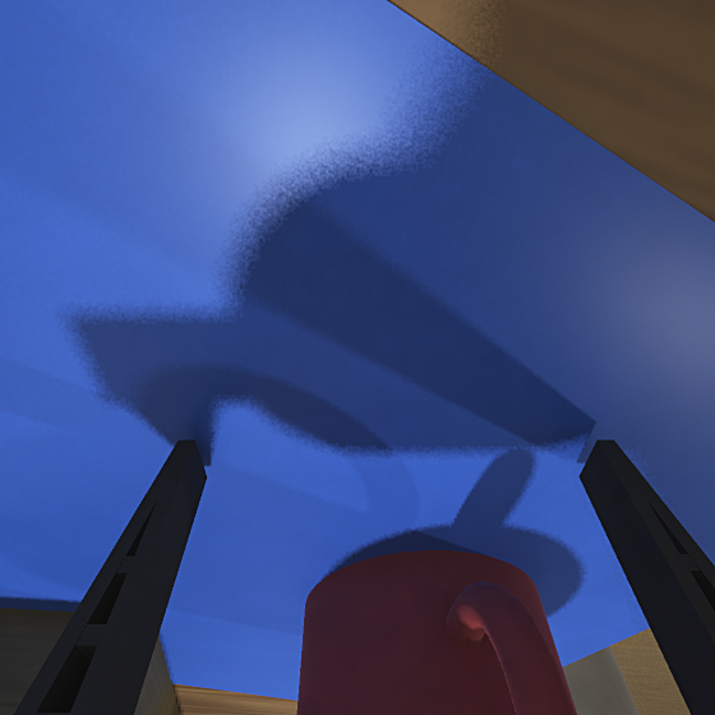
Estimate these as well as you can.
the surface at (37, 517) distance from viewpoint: 0.121 metres
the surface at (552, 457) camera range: 0.108 metres
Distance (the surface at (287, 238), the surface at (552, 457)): 0.081 metres
